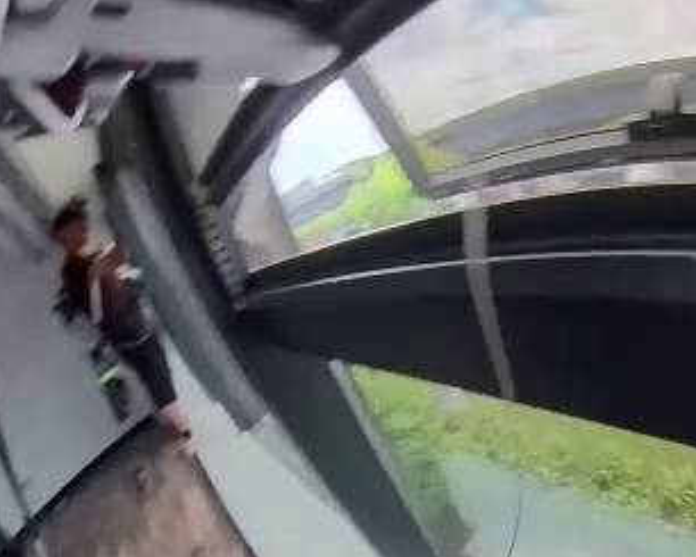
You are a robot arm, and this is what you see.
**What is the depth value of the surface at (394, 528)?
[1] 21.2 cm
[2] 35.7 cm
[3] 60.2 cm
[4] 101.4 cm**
[3] 60.2 cm

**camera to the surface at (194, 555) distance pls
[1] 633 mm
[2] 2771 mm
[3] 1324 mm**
[3] 1324 mm

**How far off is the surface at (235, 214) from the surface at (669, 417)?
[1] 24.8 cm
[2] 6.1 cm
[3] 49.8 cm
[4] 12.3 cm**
[3] 49.8 cm

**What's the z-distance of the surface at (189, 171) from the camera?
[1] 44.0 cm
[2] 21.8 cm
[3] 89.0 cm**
[1] 44.0 cm

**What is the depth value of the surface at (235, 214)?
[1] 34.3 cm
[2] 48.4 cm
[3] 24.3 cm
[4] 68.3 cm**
[2] 48.4 cm

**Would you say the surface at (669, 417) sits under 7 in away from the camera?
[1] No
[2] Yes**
[2] Yes

